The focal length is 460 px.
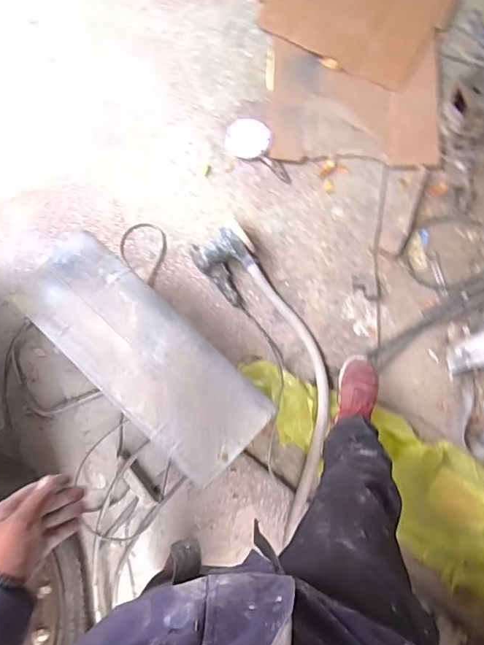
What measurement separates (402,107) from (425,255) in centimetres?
51.6

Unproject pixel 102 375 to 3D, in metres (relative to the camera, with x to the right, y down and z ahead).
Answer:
(-0.320, 0.121, 1.046)

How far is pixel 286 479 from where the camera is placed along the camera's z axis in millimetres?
1364

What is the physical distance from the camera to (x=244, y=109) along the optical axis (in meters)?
1.591

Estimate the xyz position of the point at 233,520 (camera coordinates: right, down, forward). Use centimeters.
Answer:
(-2.7, 58.6, 134.6)

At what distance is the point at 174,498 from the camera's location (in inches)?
53.37

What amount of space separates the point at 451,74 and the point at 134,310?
1349mm

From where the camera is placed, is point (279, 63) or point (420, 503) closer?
point (420, 503)

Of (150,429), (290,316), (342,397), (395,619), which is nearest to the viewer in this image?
(395,619)

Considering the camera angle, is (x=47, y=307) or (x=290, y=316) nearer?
(x=47, y=307)

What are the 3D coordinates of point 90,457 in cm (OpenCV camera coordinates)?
(-45.8, 40.9, 136.8)

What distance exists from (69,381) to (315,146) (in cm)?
109.3

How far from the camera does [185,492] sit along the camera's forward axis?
4.457ft

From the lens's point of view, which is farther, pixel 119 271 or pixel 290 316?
pixel 290 316

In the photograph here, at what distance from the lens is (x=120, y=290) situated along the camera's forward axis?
3.567ft

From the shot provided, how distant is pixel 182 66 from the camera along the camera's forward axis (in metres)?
1.637

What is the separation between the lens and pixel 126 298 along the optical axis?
1085 millimetres

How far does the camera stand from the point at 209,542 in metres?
1.346

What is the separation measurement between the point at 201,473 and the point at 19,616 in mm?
594

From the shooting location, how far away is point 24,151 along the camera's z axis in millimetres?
1597

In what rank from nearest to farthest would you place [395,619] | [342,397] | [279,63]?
1. [395,619]
2. [342,397]
3. [279,63]

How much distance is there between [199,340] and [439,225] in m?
0.939

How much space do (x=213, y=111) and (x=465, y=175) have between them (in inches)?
33.29
